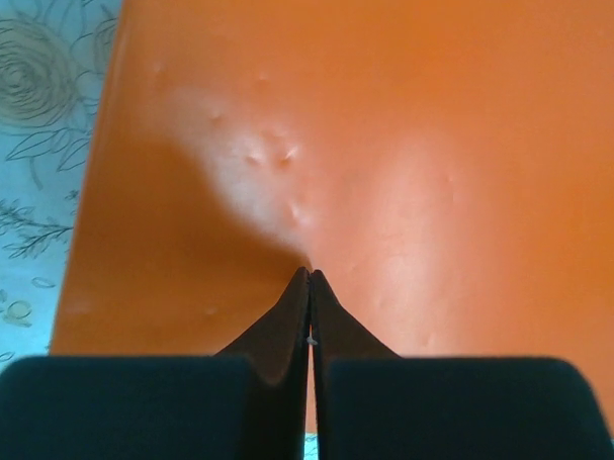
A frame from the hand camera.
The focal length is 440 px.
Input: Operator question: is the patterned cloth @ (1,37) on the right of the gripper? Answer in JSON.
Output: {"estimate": false}
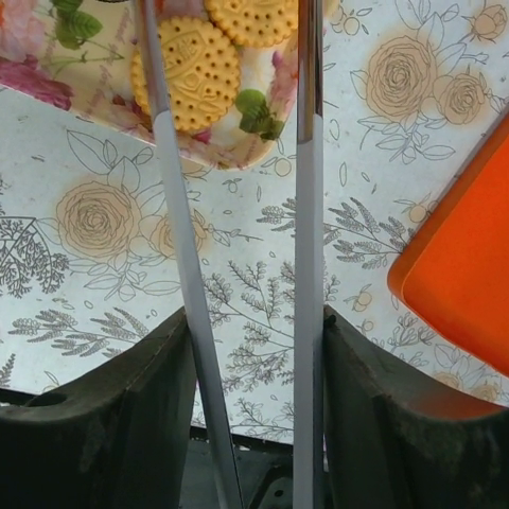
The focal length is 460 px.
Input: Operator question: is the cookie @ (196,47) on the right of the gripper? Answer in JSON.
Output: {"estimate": false}
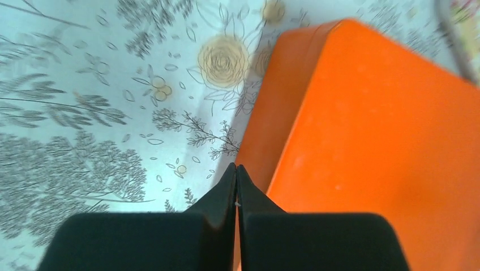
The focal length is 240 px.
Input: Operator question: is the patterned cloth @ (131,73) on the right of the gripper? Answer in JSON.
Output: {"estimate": false}
